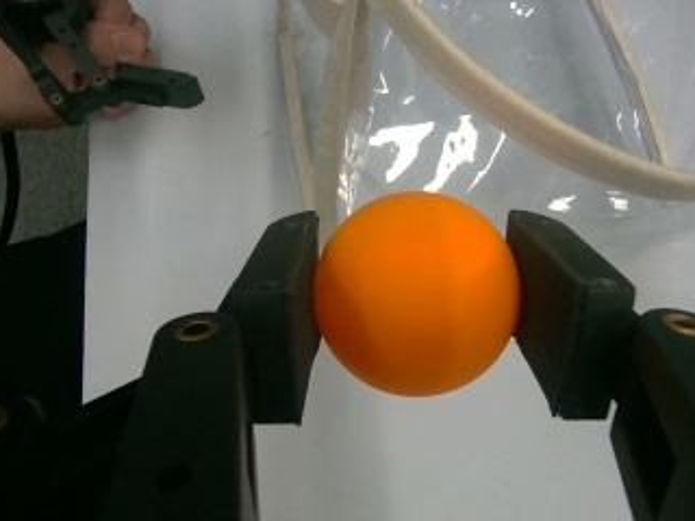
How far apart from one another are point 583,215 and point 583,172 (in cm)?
22.7

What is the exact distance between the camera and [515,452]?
10.49 inches

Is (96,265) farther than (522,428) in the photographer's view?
Yes

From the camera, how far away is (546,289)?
8.4 cm

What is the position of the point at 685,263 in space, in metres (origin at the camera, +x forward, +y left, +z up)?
(0.283, -0.214, -0.002)

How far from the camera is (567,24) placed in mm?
340

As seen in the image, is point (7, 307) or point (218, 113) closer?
point (218, 113)

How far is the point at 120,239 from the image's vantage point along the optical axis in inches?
13.24

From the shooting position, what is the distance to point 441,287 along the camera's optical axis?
0.087 meters

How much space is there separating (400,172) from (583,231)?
4.98 inches

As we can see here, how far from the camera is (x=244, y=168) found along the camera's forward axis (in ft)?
1.114

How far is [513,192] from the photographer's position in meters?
0.310

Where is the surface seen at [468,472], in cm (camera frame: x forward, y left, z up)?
(26.7, -7.0, -12.2)

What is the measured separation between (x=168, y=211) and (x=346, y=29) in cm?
24.1

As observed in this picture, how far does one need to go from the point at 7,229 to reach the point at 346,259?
58.0 centimetres

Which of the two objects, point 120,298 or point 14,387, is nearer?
point 120,298

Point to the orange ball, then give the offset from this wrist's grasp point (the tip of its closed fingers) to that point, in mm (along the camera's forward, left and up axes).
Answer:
(415, 294), offset (-24, 4, 0)

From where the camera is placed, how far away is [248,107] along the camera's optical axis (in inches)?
13.89
